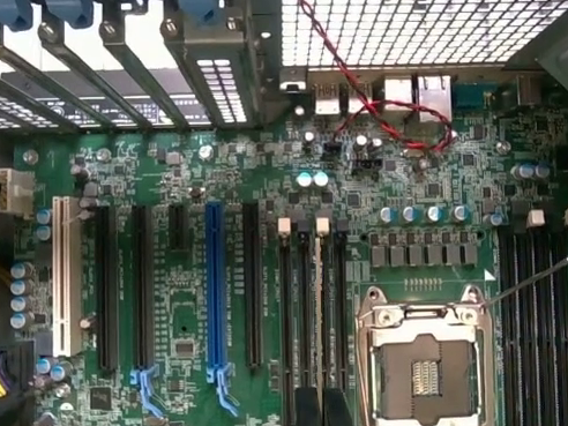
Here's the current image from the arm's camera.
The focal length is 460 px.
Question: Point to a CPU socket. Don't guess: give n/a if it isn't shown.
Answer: x=423, y=371

